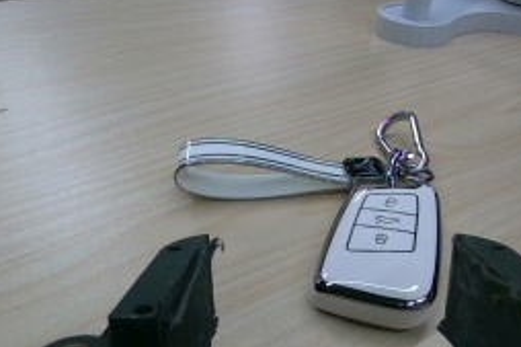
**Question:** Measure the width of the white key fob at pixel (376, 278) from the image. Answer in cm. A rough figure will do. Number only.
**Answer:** 4

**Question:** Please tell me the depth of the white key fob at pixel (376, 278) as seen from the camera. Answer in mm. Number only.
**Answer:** 143

